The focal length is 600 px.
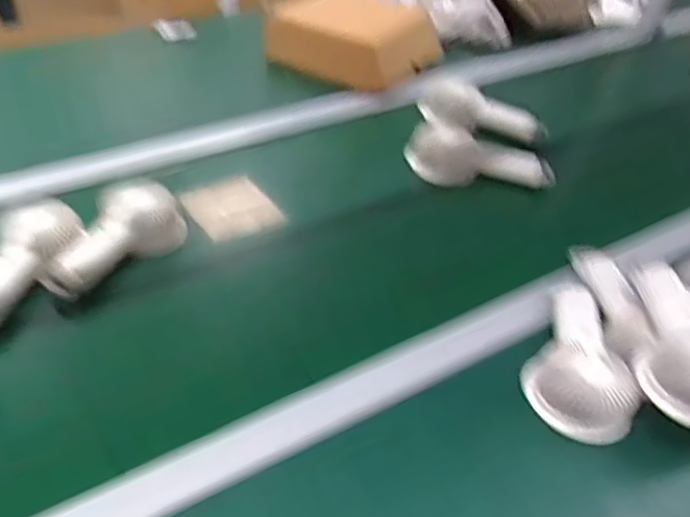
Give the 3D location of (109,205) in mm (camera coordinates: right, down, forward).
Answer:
(-255, -55, 632)

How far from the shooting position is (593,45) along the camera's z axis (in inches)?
48.68

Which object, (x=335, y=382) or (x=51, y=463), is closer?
(x=51, y=463)

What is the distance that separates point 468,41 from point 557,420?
0.775m

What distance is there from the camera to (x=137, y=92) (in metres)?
1.831

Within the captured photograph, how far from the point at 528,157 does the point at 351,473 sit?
51.1 cm

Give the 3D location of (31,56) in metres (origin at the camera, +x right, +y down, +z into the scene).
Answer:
(-0.949, -0.599, 1.798)

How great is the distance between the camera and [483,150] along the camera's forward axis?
0.838 m

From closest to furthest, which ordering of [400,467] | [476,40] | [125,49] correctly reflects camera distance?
[400,467] < [476,40] < [125,49]

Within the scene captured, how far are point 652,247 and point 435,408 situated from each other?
884 millimetres

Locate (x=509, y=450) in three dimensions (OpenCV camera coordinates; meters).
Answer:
(0.138, 0.166, 0.514)

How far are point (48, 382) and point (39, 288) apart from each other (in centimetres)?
9.4

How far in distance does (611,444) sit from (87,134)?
178.3 cm

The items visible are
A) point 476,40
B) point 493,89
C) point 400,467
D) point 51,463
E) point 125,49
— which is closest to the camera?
point 400,467

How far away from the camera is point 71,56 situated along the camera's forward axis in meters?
1.798

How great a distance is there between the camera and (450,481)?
1.630 feet

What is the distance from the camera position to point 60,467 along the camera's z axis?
555mm

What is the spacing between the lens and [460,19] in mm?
1117

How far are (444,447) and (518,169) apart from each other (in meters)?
0.441

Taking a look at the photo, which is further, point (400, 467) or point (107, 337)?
point (107, 337)

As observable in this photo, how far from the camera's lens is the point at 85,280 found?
58.3 cm

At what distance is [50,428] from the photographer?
0.559 m

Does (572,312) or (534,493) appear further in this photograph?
(572,312)
